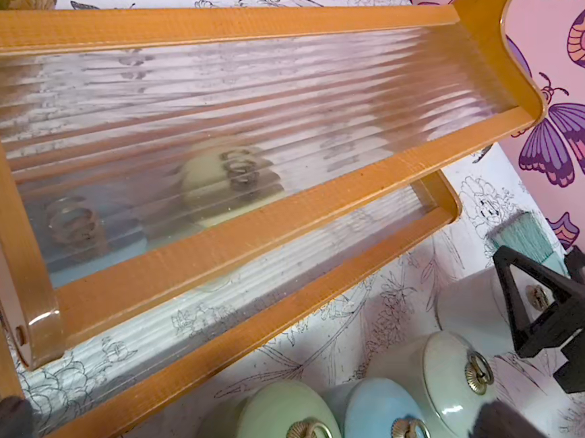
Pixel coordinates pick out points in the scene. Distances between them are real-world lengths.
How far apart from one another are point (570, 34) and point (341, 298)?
1.766 ft

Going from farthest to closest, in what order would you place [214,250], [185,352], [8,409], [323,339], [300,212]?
1. [323,339]
2. [185,352]
3. [300,212]
4. [214,250]
5. [8,409]

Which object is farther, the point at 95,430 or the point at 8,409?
the point at 95,430

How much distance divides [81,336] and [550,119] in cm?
76.3

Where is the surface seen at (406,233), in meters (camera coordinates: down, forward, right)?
(0.012, 0.518, 0.124)

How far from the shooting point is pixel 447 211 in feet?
1.861

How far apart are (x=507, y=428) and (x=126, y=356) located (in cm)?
27.8

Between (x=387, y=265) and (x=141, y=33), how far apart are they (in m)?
0.339

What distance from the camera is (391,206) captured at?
20.92 inches

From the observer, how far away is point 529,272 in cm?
38.4

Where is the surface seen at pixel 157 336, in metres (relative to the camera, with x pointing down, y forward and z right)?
(0.079, 0.334, -0.100)

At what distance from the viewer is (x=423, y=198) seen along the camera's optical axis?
57.2cm

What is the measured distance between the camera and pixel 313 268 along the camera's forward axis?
0.435 m

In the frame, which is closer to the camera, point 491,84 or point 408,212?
point 491,84

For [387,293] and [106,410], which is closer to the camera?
[106,410]

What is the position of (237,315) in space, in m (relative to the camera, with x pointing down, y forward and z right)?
(0.072, 0.375, -0.047)

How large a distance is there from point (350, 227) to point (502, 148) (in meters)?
0.439

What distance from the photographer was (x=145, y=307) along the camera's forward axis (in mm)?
182

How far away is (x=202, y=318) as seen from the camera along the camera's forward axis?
1.176ft

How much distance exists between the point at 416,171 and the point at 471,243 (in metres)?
0.299

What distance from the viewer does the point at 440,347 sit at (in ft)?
1.222

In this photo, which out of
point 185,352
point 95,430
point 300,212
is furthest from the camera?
point 185,352

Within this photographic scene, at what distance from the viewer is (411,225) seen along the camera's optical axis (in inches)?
20.92
